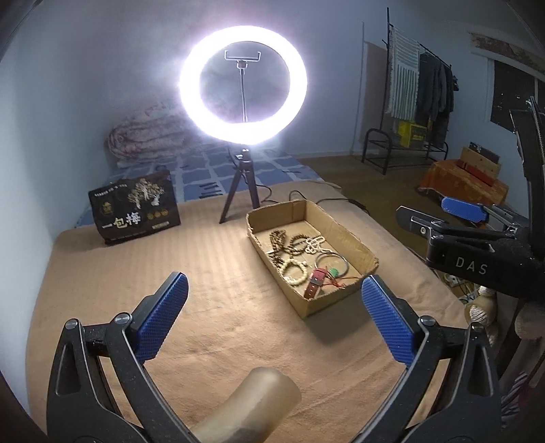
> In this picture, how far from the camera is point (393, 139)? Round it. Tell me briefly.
Point (393, 139) lies at roughly 173 cm from the camera.
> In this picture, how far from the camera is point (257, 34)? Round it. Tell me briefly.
Point (257, 34) lies at roughly 29 cm from the camera.
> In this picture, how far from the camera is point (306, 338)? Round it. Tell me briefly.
Point (306, 338) lies at roughly 28 cm from the camera.
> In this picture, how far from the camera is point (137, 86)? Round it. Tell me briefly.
Point (137, 86) lies at roughly 102 cm from the camera.
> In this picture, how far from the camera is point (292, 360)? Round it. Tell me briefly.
Point (292, 360) lies at roughly 25 cm from the camera.
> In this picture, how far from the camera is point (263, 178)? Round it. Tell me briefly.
Point (263, 178) lies at roughly 79 cm from the camera.
